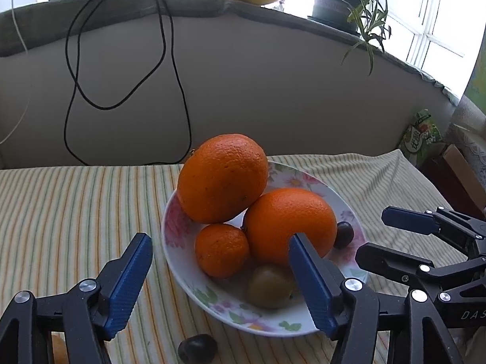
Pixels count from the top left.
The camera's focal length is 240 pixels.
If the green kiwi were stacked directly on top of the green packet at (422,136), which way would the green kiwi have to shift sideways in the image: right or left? right
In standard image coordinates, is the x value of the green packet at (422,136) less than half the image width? no
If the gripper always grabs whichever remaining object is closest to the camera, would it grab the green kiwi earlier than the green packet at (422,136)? yes
